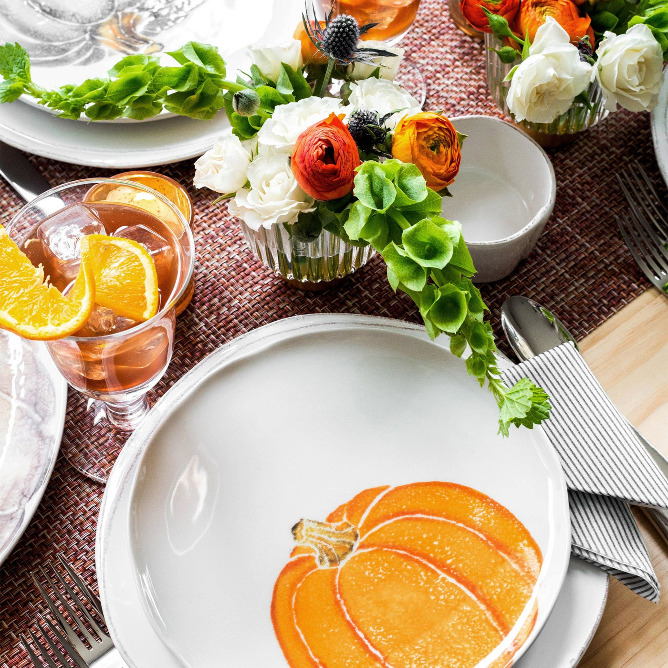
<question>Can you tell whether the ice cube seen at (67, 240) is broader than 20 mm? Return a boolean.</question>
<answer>True</answer>
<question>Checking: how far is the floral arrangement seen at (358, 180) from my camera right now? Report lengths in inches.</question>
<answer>19.6 in.</answer>
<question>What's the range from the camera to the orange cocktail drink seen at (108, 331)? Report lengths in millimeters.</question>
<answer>555 mm.</answer>
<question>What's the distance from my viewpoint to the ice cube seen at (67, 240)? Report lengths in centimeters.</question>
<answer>57.9 cm.</answer>
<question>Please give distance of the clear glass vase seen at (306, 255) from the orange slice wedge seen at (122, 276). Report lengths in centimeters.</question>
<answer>10.3 cm.</answer>
